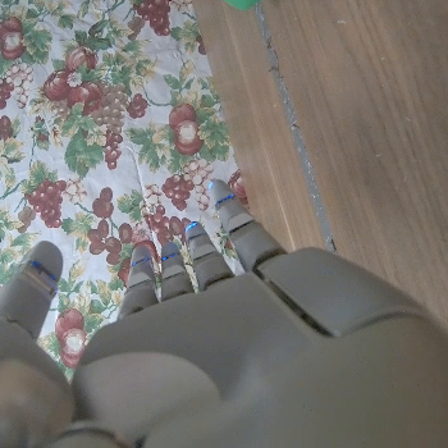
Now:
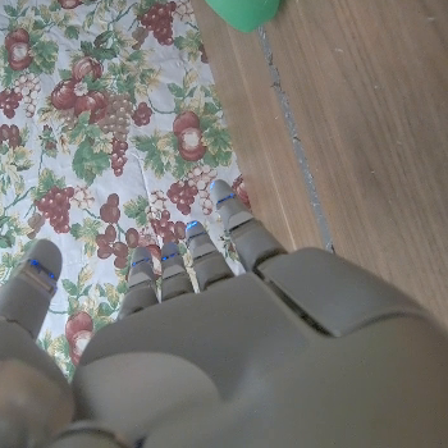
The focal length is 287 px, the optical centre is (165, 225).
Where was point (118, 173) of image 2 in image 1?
[111, 166]
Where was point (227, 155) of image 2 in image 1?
[224, 149]
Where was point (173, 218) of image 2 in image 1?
[168, 213]
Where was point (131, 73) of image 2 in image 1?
[126, 64]
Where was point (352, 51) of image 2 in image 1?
[357, 21]
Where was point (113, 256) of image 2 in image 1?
[105, 252]
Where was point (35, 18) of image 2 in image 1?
[28, 7]
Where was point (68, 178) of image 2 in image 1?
[60, 171]
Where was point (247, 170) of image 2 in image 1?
[245, 164]
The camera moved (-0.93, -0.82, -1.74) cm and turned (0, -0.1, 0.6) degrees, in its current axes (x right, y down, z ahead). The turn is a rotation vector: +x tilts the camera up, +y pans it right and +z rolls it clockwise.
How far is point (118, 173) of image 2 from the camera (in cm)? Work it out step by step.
Same point in image 1: (111, 166)
Lens distortion: small, but non-square pixels can throw off triangulation
Estimated depth ≈ 57.7 cm
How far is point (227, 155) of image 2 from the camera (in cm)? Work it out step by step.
Same point in image 1: (224, 149)
Lens distortion: small, but non-square pixels can throw off triangulation
Estimated depth ≈ 56.5 cm
